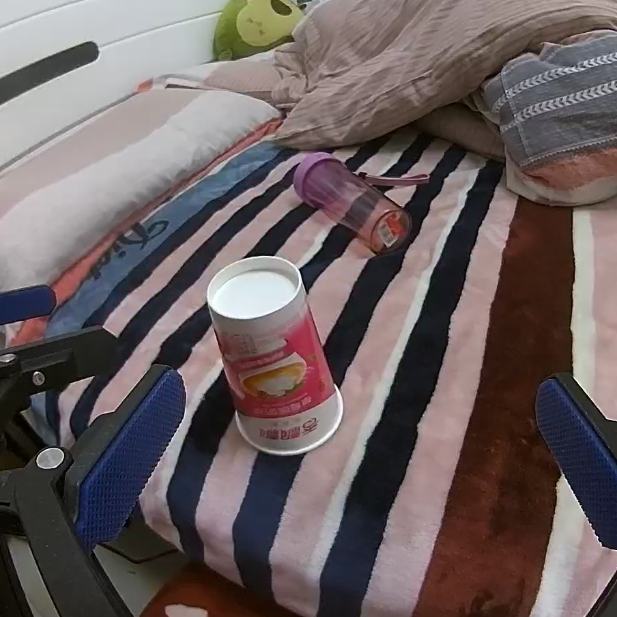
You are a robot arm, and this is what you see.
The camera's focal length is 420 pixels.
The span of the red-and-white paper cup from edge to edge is 6 cm.
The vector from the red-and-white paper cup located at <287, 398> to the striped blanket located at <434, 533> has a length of 13 cm.
